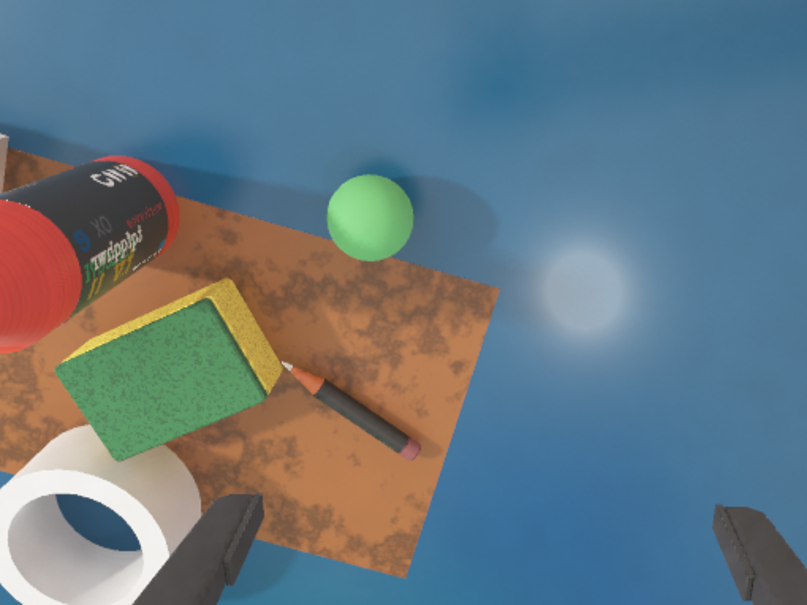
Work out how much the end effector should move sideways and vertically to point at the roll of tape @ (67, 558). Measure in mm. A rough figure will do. About 250 millimeters to the left and 243 millimeters down.
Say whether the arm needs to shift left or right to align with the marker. My answer: left.
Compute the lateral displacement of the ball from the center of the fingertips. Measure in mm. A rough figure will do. Approximately 56 millimeters to the left.
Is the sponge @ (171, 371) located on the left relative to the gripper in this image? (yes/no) yes
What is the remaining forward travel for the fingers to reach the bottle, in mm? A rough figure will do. Approx. 159 millimeters.
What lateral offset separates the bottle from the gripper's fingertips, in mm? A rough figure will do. Roughly 173 millimeters to the left for the bottle.
